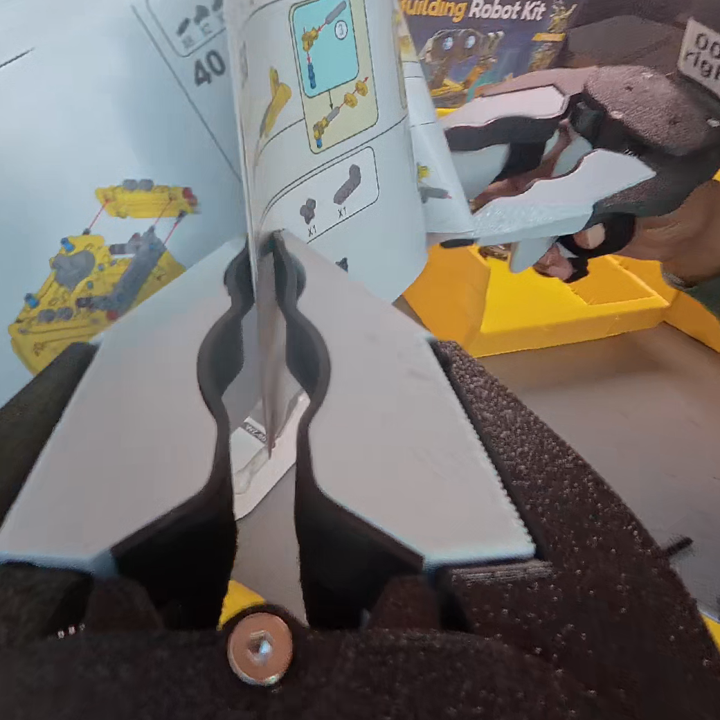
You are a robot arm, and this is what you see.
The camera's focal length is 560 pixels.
Operator: Let me know the depth of the spot at <88, 11>. Give it in cm. No need to be exact. Leave out the unit.
Robot: 13
Operator: Camera distance of the spot at <696, 563> (cm)? No need to be exact. Leave out the unit.
Robot: 40
Operator: Can you estimate how far the spot at <88, 11> is from the spot at <497, 247> (cm)? No need to be exact. Leave out the unit.
Robot: 52
